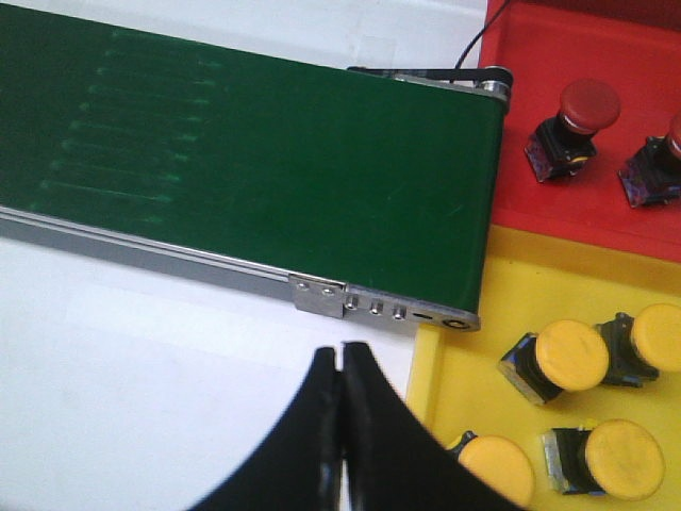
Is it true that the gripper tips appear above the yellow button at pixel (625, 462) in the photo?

yes

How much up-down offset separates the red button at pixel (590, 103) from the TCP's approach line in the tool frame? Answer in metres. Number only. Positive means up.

+0.036

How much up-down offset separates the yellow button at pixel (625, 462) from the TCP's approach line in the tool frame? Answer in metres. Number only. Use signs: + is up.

-0.123

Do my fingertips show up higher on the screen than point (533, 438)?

yes

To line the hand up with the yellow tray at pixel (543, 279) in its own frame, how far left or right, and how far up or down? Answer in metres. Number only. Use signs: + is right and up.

(+0.142, -0.084)

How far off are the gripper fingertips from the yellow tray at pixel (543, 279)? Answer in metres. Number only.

0.295

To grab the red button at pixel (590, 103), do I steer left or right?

right

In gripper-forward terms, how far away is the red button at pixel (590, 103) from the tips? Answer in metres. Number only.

0.252

